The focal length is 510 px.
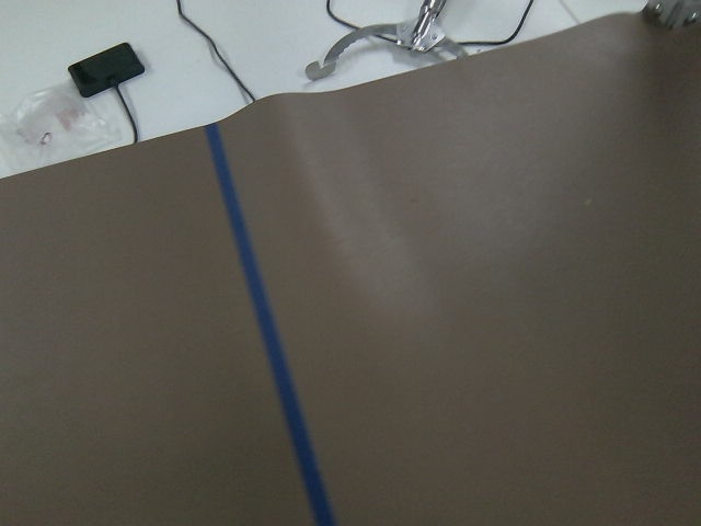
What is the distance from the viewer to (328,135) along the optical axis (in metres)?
0.375

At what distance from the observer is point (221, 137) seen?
379mm

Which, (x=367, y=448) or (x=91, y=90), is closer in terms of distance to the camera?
(x=367, y=448)

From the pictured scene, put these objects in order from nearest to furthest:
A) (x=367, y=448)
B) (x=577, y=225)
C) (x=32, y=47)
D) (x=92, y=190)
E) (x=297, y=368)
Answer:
1. (x=367, y=448)
2. (x=297, y=368)
3. (x=577, y=225)
4. (x=92, y=190)
5. (x=32, y=47)

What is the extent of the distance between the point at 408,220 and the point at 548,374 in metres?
0.128

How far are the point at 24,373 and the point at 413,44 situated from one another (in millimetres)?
473

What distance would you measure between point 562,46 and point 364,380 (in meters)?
0.308

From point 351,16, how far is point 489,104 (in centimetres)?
28.4

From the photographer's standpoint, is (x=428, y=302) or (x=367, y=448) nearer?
(x=367, y=448)

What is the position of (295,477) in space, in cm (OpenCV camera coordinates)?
(-2.9, 11.2, 26.9)

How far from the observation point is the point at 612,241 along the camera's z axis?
32.5 cm

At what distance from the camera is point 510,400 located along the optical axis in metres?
0.285

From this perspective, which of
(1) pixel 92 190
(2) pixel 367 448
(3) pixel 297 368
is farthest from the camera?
(1) pixel 92 190

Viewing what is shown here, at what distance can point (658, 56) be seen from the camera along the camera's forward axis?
0.392 meters

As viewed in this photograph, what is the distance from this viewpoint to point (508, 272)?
320 millimetres

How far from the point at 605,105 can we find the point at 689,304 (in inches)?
6.23

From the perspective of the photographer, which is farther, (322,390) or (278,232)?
(278,232)

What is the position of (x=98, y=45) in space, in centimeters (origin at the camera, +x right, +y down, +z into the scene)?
(-29.0, -25.2, 58.2)

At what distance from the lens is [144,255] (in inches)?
13.19

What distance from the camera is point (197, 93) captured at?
0.544 m

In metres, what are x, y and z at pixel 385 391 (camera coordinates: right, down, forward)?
(0.020, 0.072, 0.290)

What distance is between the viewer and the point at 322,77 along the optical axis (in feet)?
1.801

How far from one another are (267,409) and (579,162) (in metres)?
0.265
